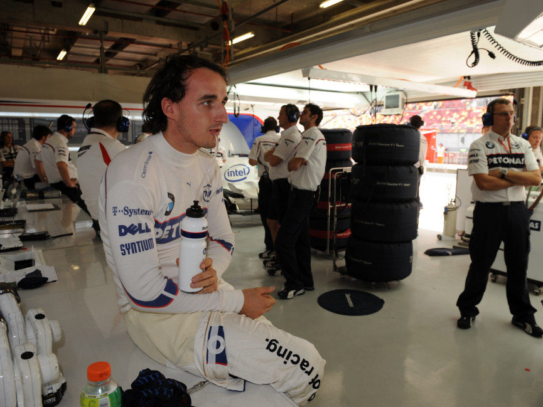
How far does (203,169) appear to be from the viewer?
5.47ft

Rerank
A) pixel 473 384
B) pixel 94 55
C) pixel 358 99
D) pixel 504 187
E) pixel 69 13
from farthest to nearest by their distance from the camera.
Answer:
pixel 94 55 > pixel 358 99 > pixel 69 13 > pixel 504 187 > pixel 473 384

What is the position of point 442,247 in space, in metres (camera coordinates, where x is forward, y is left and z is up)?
(5.76, -2.56, -0.66)

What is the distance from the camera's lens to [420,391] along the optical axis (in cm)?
239

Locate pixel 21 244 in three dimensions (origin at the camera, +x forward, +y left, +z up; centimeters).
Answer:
(301, 193, -32)

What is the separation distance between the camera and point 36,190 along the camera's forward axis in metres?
6.20

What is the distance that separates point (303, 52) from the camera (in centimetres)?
452

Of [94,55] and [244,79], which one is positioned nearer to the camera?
[244,79]

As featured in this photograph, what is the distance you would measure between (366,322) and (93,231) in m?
2.79

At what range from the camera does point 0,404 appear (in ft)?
3.37

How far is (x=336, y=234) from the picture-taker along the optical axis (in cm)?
524

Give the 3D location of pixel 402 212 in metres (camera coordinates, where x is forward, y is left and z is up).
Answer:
(3.97, -1.35, -0.09)

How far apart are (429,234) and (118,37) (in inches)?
372

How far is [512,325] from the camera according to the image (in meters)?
3.27

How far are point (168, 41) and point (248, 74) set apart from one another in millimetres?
6763

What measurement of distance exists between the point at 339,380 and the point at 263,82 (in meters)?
7.22

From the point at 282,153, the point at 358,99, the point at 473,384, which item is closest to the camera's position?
the point at 473,384

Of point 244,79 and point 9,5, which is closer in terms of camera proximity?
point 244,79

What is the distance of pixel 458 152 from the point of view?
15.1 m

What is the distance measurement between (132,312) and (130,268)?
391mm

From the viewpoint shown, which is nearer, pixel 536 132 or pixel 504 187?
pixel 504 187

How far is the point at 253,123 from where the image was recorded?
11167 millimetres

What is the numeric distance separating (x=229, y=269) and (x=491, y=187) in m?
3.06
